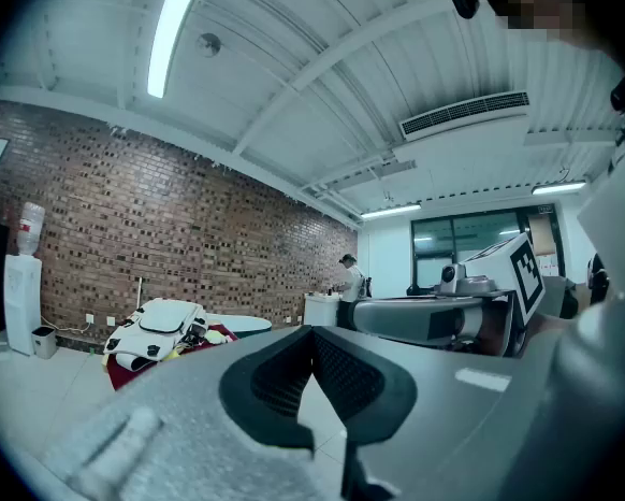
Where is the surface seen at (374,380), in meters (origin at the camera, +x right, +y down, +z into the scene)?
(0.028, 0.059, 0.060)

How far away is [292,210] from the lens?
2.723 meters

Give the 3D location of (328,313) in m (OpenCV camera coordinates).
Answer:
(0.255, 1.025, 2.538)

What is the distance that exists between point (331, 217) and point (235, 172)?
2160 mm

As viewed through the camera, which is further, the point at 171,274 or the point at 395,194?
the point at 395,194

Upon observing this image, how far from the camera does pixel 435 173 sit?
2163 mm

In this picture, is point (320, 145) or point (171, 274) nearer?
point (171, 274)

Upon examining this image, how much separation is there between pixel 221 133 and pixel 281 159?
0.985 m

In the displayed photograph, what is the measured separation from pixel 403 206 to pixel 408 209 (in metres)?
0.107

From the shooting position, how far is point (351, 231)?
4.123m

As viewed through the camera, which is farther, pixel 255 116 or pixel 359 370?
pixel 255 116

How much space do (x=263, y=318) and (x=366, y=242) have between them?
10.199ft

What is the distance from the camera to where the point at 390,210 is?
2856mm

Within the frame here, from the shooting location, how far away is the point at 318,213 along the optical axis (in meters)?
3.215

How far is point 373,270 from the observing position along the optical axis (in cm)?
386.5

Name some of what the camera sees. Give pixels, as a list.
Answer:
- backpack [160,326]

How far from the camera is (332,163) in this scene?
2.396 meters

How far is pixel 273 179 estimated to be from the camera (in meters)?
2.422
